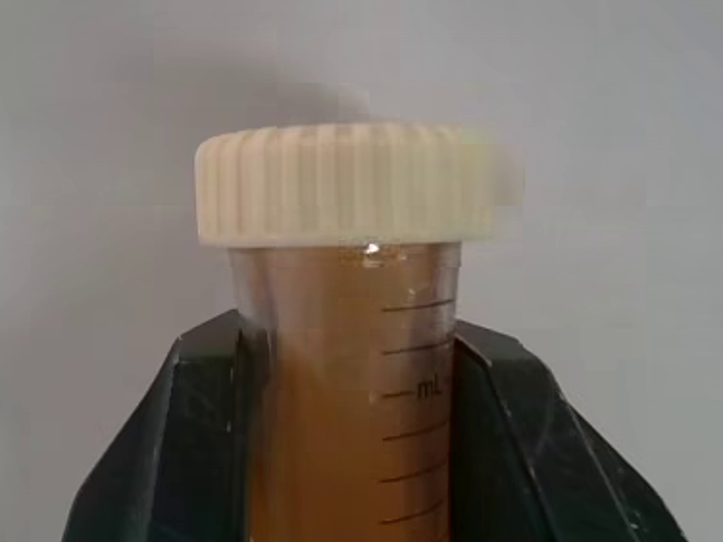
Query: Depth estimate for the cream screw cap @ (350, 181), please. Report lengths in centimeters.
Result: 8.0cm
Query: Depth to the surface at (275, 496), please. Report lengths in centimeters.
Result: 8.5cm
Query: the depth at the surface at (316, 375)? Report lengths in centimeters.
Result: 8.2cm
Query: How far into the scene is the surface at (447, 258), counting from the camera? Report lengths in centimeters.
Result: 8.6cm
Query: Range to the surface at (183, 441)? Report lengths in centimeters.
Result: 7.0cm
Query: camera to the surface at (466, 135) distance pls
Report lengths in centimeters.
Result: 8.4cm
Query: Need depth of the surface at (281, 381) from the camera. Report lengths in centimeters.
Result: 8.4cm
